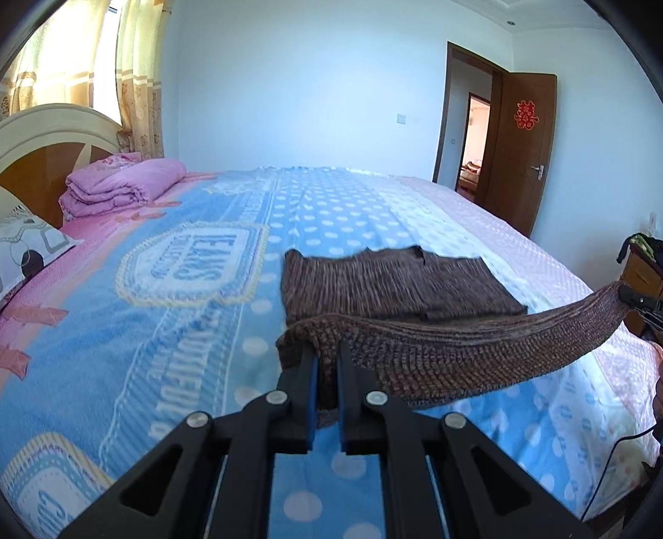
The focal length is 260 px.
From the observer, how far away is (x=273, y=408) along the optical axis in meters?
0.067

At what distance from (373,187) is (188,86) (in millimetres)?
2031

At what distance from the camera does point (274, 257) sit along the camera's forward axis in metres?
0.468

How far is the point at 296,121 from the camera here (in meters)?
1.962

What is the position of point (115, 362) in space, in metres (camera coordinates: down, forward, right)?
(0.109, 0.210, -0.259)

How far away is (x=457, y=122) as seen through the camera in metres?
3.495

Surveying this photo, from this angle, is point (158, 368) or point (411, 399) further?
point (158, 368)

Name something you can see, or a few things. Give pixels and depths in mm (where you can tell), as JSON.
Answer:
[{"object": "wooden nightstand", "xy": [642, 274]}, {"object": "pillow", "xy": [23, 249]}, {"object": "bed", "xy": [165, 333], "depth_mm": 271}, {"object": "folded pink blanket", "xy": [119, 188], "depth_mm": 669}, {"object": "open brown door", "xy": [521, 148], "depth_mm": 1874}, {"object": "brown knitted sweater", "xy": [399, 287], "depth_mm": 396}]

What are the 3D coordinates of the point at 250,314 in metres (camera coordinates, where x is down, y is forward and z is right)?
(0.060, 0.328, -0.108)

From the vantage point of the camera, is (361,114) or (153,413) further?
(361,114)

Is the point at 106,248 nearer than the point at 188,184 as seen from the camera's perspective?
Yes

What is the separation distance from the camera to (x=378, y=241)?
1.875 feet

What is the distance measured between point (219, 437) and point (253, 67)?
248.9 cm

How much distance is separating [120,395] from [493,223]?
1.133 meters

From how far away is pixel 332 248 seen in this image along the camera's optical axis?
52.9cm

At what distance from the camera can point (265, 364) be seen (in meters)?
0.260

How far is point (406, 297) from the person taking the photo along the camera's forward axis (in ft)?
1.234

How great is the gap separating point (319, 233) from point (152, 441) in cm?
51.9
